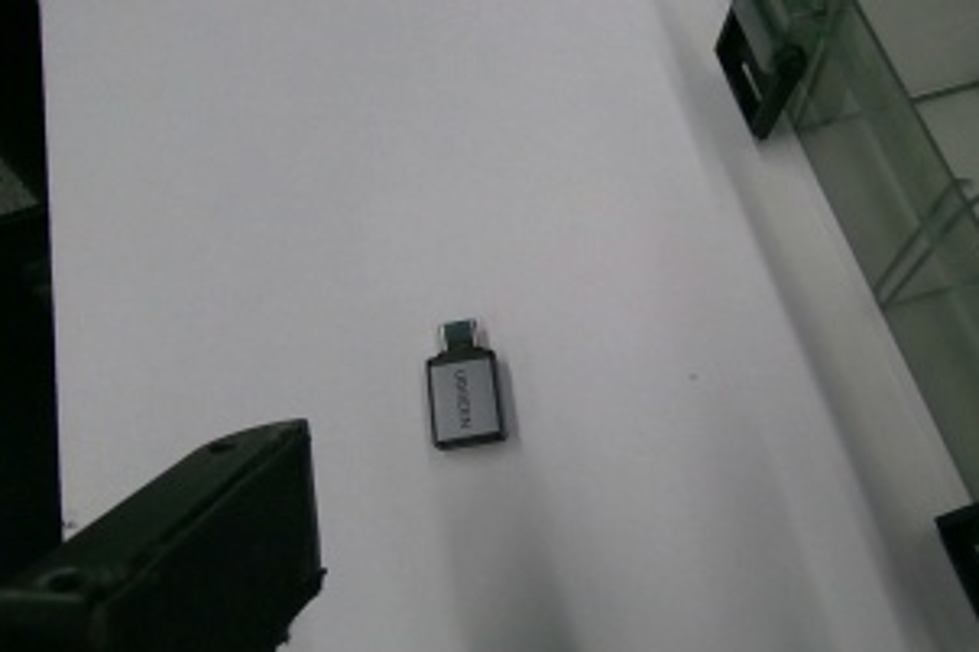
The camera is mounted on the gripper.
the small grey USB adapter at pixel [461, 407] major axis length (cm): 2.7
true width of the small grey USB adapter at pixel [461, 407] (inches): 0.6
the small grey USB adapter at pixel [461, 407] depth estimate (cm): 14.1
